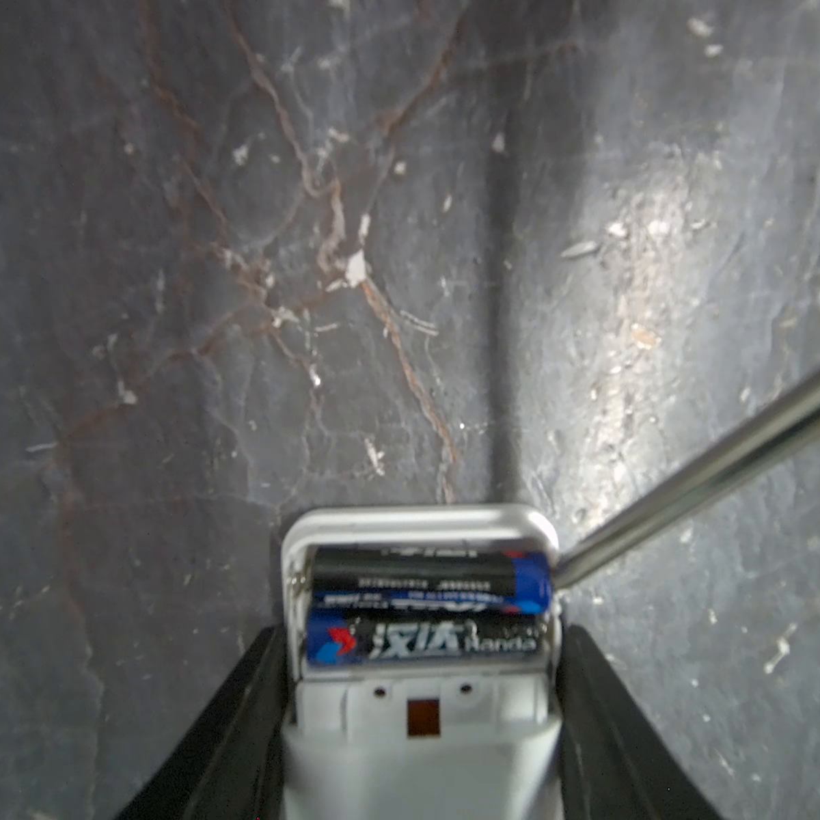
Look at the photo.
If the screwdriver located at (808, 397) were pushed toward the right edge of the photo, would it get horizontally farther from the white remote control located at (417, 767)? yes
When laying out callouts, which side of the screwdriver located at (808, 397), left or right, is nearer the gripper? left
